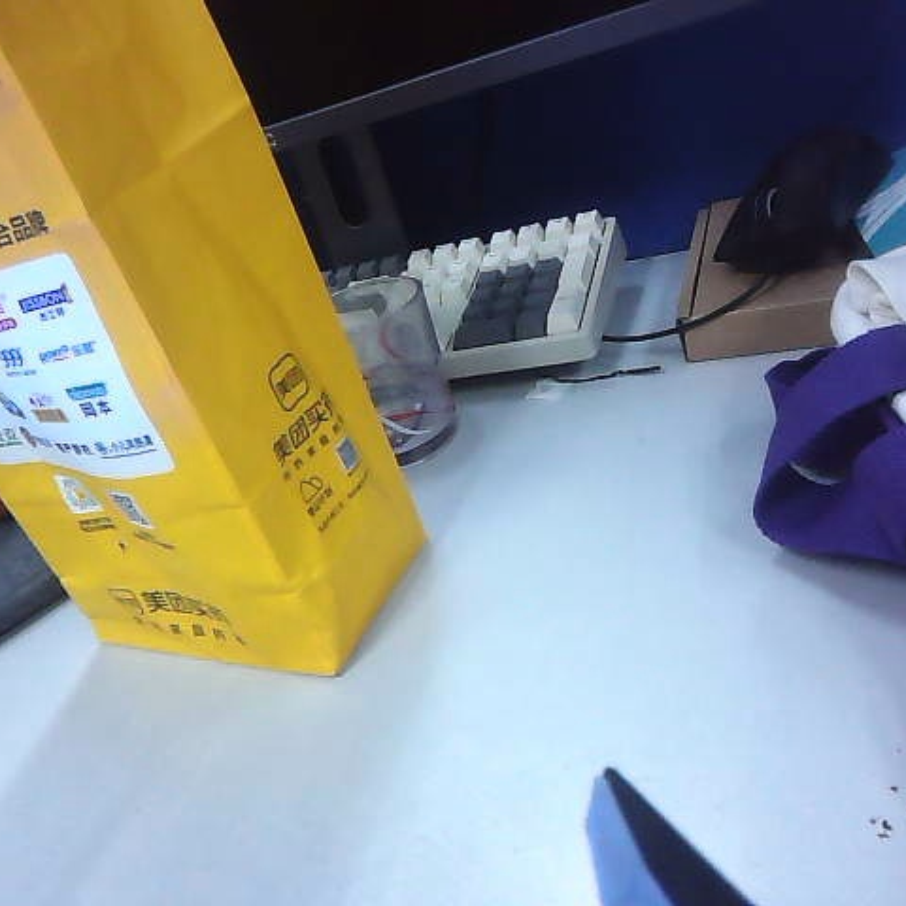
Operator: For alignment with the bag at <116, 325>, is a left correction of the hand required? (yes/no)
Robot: Yes
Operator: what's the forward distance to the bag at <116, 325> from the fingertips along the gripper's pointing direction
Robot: 20.4 cm from the fingertips.
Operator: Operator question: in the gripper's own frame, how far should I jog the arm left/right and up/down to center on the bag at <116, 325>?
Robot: It's 7.1 cm to the left and 3.3 cm down in the gripper's frame.
